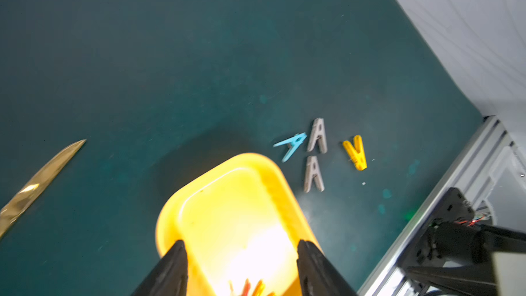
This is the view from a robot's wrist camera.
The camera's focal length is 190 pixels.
If the gripper shifted slightly right, as seen from its camera, would its distance to the gold knife located at 27,191 become smaller or larger?
(a) larger (b) smaller
Answer: (a) larger
Gripper yanks the light blue clothespin located at 299,139 sideways, camera view: which way does it go, left or right?
(a) right (b) left
Answer: (b) left
Suppose the camera faces due south. Is the gold knife located at 27,191 on the west or east side of the light blue clothespin located at 299,139?
(a) west (b) east
Answer: (b) east
